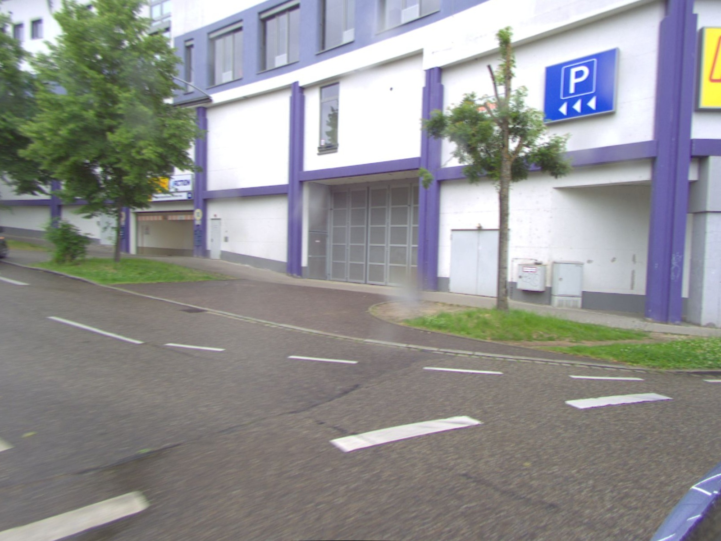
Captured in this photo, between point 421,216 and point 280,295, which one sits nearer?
point 280,295

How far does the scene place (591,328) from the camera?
31.6ft

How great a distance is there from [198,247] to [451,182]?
14924 millimetres

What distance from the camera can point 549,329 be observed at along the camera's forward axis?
932cm

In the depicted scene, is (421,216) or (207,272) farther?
(207,272)

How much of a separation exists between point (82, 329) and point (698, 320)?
13812 mm

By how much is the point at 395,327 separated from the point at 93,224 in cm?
2786

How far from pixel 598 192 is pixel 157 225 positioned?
26.7 metres

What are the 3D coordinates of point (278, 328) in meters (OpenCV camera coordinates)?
(-1.58, 1.08, 8.54)

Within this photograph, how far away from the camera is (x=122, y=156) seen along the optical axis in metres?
14.5

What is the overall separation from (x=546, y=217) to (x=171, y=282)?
12.1 metres

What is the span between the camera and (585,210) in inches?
524

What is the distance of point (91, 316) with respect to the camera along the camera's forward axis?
8497 millimetres

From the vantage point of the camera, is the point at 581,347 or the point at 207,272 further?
the point at 207,272

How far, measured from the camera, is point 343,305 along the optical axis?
1145 cm

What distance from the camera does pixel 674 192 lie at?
36.6 ft

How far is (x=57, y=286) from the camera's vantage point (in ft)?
40.0

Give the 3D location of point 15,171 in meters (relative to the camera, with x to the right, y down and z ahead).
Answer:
(-18.53, -5.11, 23.35)

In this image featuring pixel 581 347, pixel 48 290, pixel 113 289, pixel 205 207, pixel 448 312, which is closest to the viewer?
pixel 581 347

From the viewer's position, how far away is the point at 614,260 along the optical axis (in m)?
13.4

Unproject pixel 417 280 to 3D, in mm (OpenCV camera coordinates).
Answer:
(2069, 343, 16243)

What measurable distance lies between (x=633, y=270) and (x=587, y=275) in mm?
1291

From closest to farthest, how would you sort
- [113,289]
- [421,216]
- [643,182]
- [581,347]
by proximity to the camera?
[581,347]
[113,289]
[643,182]
[421,216]
